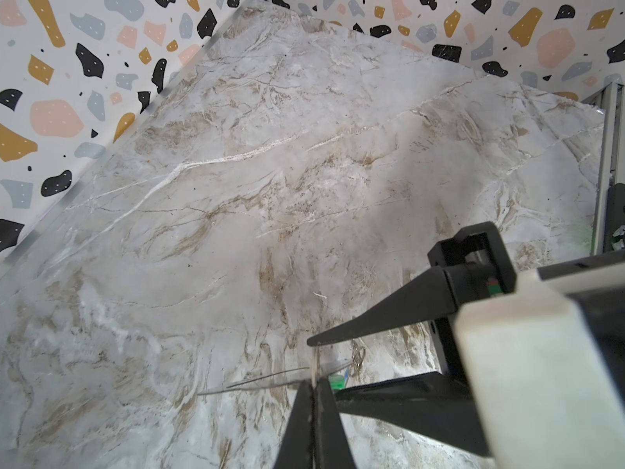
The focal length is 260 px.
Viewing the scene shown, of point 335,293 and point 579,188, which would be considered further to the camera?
point 579,188

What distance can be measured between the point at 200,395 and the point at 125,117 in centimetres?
45.2

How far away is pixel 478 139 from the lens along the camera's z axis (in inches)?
17.38

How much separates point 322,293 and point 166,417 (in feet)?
0.721

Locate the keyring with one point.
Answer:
(313,366)

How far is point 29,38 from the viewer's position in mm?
332

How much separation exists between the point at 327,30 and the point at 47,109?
1.605 ft

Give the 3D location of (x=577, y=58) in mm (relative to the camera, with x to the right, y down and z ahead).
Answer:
(472, -293, 486)

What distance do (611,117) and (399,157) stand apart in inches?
14.76

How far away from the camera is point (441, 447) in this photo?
0.274m

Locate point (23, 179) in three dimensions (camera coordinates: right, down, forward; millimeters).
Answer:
(-407, -72, 369)

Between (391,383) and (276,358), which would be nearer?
(391,383)

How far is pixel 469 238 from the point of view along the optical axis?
12.6cm

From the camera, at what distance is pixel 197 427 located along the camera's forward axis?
281mm

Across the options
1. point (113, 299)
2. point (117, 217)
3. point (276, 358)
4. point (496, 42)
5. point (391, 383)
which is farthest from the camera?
point (496, 42)

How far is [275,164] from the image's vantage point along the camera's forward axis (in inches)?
16.56

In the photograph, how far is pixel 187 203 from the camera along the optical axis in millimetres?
392

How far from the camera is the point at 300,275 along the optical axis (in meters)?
0.350
